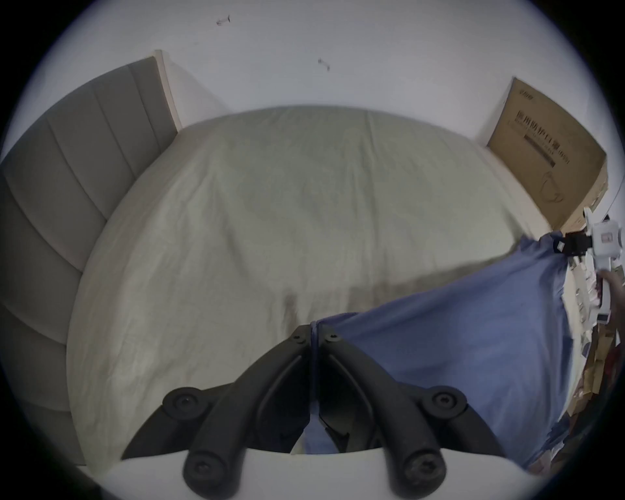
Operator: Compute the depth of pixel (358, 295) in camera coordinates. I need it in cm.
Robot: 18.8
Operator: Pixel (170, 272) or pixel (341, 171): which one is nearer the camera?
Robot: pixel (170, 272)
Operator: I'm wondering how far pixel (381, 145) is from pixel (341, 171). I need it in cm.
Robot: 16.9
